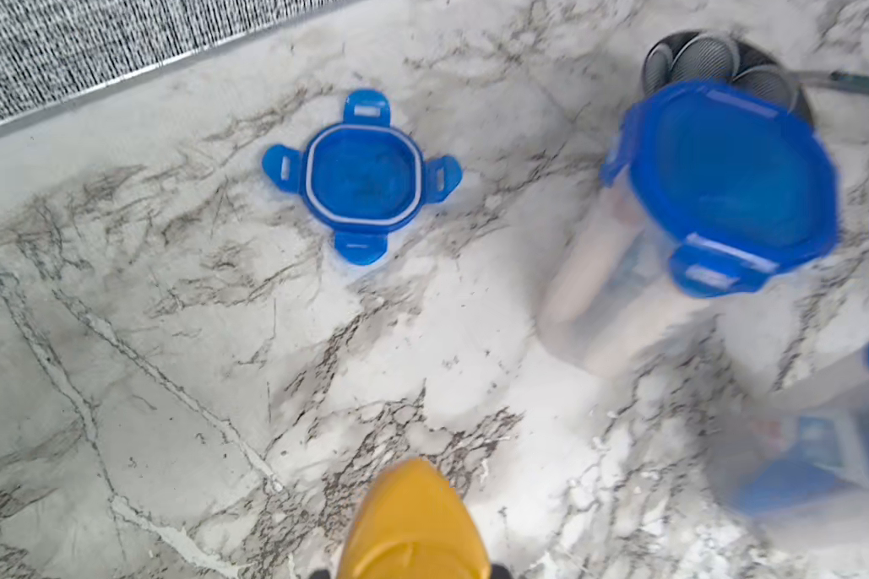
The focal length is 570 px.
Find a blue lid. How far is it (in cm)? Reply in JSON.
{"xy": [732, 175], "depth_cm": 21.1}
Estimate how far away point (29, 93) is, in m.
0.361
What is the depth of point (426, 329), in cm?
32.2
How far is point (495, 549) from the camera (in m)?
0.276
